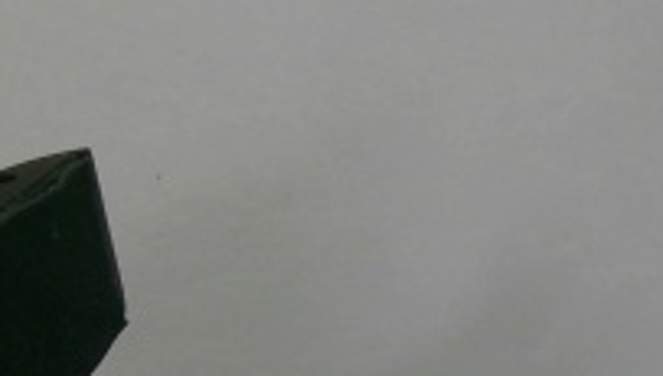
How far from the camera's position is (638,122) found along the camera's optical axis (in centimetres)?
21.2

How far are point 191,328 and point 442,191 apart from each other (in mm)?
77

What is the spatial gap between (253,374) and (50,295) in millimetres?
97

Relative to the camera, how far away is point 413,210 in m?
0.197

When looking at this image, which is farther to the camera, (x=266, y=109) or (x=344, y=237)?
(x=266, y=109)

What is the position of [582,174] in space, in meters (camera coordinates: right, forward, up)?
(0.074, 0.201, 0.004)

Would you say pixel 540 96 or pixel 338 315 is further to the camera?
pixel 540 96

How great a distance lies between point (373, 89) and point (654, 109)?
0.089 meters

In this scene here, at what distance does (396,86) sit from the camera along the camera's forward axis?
224 millimetres

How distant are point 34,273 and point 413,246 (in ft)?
0.406

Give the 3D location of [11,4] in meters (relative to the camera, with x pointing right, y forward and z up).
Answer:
(-0.104, 0.253, 0.059)

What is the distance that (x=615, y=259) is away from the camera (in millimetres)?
184

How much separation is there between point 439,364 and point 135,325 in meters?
0.075

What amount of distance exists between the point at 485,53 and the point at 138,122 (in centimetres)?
11.0

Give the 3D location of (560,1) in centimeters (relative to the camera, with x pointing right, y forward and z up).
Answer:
(8.0, 24.6, 6.5)

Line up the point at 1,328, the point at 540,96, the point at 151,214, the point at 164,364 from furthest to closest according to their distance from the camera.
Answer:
the point at 540,96 > the point at 151,214 > the point at 164,364 > the point at 1,328

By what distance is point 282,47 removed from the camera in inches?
9.31

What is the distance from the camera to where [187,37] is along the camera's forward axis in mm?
241

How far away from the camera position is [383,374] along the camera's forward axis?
16.9cm

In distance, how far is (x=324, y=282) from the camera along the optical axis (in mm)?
185

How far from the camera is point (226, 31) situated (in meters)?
0.242

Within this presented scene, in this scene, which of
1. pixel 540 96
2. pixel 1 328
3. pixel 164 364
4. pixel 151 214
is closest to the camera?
pixel 1 328
